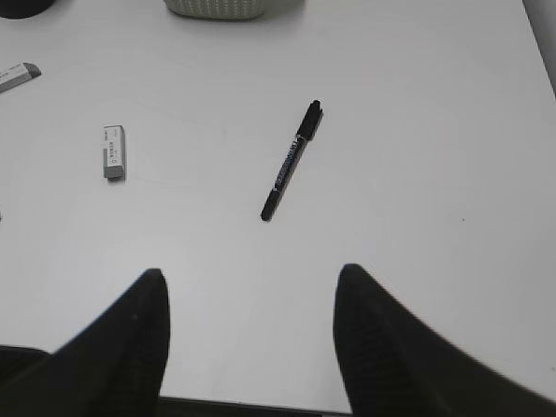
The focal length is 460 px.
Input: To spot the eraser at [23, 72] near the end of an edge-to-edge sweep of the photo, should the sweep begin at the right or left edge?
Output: Right.
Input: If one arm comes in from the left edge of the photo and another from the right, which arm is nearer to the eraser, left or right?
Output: Left.
